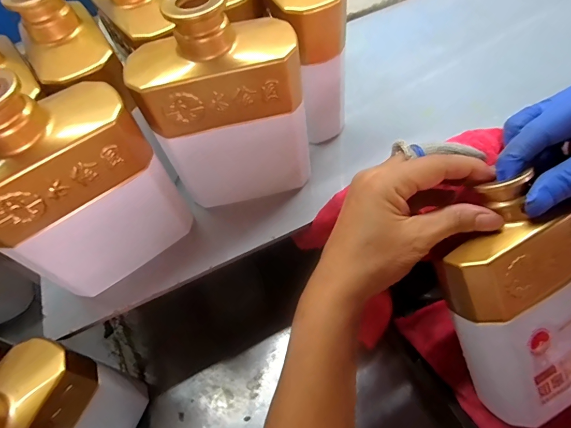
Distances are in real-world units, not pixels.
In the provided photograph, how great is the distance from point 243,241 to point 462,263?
18.7 centimetres

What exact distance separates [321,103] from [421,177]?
13.3 cm

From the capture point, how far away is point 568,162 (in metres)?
0.21

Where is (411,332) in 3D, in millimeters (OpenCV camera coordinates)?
(113, 106, 326)

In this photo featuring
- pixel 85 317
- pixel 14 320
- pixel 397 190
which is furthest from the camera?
pixel 14 320

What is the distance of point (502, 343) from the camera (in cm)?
22.8

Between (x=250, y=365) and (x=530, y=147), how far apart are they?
30.4cm

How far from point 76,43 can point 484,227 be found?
302mm

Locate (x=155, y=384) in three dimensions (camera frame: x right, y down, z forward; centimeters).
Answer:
(-13.2, 17.3, 37.3)

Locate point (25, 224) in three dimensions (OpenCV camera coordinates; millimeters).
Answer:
(-153, 6, 216)

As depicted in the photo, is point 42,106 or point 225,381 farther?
point 225,381

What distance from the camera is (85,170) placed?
0.708 ft

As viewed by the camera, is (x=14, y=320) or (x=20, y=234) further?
(x=14, y=320)

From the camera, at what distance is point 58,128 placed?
203 millimetres

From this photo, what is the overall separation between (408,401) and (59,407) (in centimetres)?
27.7

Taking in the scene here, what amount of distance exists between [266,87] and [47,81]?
0.473 feet

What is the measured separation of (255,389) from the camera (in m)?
0.35

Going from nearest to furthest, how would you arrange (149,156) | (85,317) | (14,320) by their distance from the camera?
(149,156) → (85,317) → (14,320)

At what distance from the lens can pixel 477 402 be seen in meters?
0.28

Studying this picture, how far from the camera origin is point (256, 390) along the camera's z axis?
13.79 inches

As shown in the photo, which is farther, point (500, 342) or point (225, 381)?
point (225, 381)

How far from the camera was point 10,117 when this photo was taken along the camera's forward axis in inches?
7.52

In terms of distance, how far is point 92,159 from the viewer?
0.705 feet
